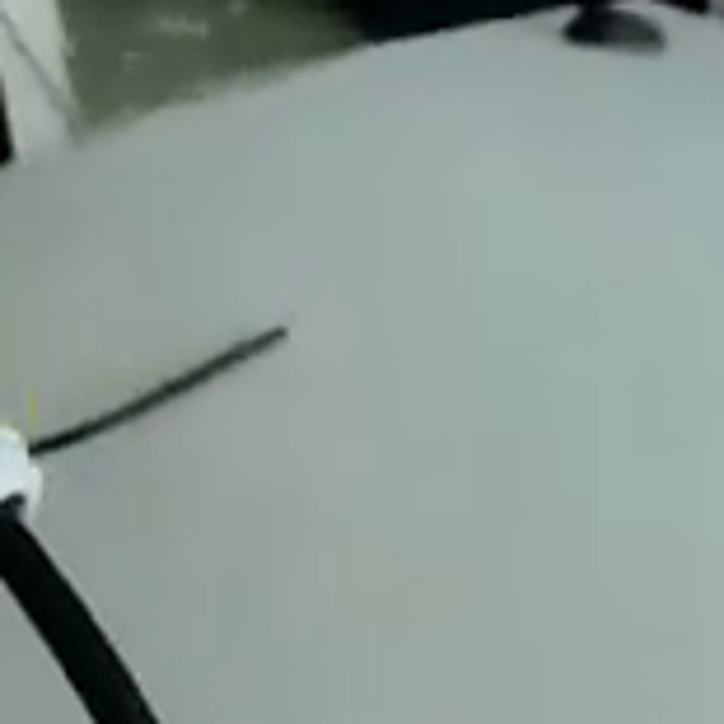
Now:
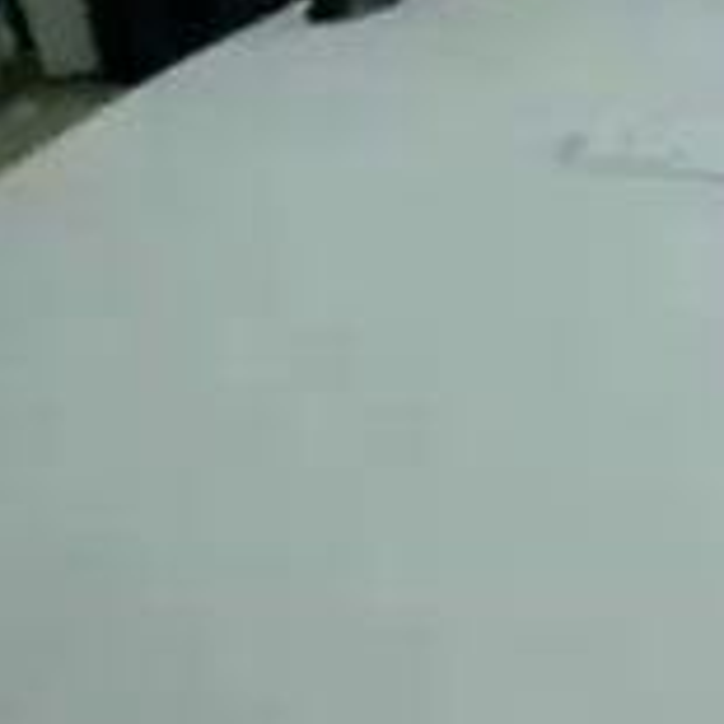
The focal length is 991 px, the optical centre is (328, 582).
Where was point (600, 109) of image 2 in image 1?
out of view
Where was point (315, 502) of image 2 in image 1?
[481, 542]
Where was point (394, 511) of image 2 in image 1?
[552, 578]
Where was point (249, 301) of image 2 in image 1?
[459, 314]
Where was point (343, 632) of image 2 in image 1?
[479, 678]
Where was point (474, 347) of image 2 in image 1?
[658, 441]
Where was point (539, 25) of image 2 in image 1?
out of view
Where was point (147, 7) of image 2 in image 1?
out of view
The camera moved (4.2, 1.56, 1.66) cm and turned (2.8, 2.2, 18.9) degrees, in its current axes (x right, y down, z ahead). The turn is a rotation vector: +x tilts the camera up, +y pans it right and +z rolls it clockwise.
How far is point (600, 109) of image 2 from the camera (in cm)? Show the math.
Same point in image 1: out of view, so can't triangulate
Depth by eye ≈ 56.6 cm
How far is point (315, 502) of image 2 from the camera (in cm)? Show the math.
Same point in image 1: (481, 542)
Lens distortion: small
Corrected for the turn = (481, 542) rotated by (-2.8, -2.2, -18.9) degrees = (430, 549)
Disparity in x = 430 - 315 = 115 px
Pixels from centre = 430 - 328 = 102 px
Depth = (focal length · move right - pixels from centre · move ahead) / disparity = (991 · 4.2 - 102 · 1.66) / 115 = (4162.2 - 169.32) / 115 = 3992.88 / 115 = 34.7 cm
